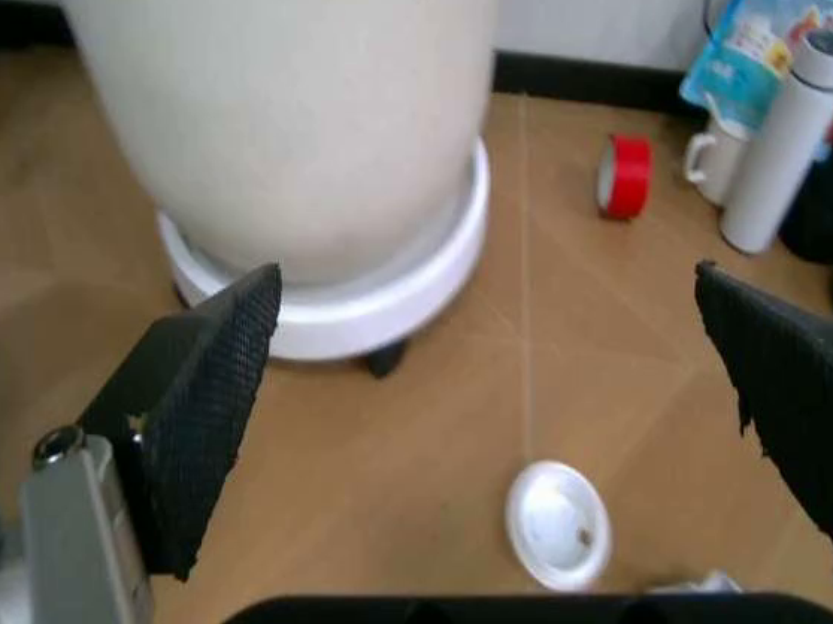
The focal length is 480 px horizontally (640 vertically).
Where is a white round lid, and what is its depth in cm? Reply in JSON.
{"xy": [557, 523], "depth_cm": 46.2}
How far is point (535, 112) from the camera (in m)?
0.858
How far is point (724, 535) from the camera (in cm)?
46.4
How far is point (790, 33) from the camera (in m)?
0.638
